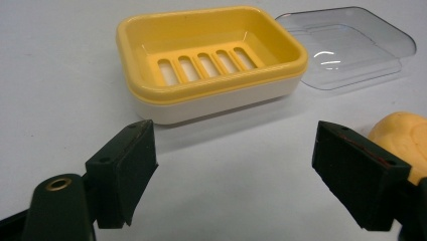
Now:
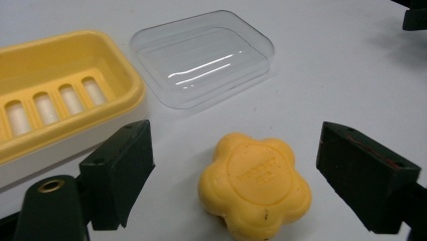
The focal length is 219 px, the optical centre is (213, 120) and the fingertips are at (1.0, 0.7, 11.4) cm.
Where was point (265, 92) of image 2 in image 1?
[402, 89]
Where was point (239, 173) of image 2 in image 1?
out of view
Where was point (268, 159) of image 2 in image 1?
out of view
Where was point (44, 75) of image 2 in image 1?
[207, 40]
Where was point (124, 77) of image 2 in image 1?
[285, 49]
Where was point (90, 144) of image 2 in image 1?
[245, 102]
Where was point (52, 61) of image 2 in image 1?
[215, 29]
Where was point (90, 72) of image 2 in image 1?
[239, 44]
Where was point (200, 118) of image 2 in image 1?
[341, 101]
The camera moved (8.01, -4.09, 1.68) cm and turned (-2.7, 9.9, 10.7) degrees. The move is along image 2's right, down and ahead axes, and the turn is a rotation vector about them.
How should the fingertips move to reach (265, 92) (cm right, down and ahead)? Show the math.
Match in image 1: (402, 89)
Lens distortion: small
With the camera's turn undone = (402, 89) rotated by (2.7, -9.9, -10.7) degrees = (337, 55)
Shift in x = 337 − 265 = 72 px
Pixels from centre = 337 − 213 = 124 px
Depth = (focal length × move right − pixels from centre × move ahead) / shift = (219 × 8.01 − 124 × 1.68) / 72 = (1754.19 − 208.32) / 72 = 1545.87 / 72 = 21.5 cm
Right of the camera = (x − centre x) × depth / focal length = (265 − 213) × 21.5 / 219 = 5.1 cm
Down from the camera = (y − centre y) × depth / focal length = (92 − 120) × 21.5 / 219 = -2.7 cm
From the fingertips = (right, down, depth) − fingertips = (5.1, -2.7, 21.5) − (1.0, 0.7, 11.4) = (4.1, -3.4, 10.1) cm
If I closed now, would that point be between the fingertips? no
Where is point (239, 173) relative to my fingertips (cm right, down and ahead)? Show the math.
Match in image 1: out of view, so can't triangulate
Estimated depth ≈ 12.0 cm
Right of the camera = (x − centre x) × depth / focal length = (239 − 213) × 12.0 / 219 = 1.4 cm
Down from the camera = (y − centre y) × depth / focal length = (173 − 120) × 12.0 / 219 = 2.9 cm
From the fingertips = (right, down, depth) − fingertips = (1.4, 2.9, 12.0) − (1.0, 0.7, 11.4) = (0.4, 2.2, 0.6) cm
If I closed now, would that point be between the fingertips? no
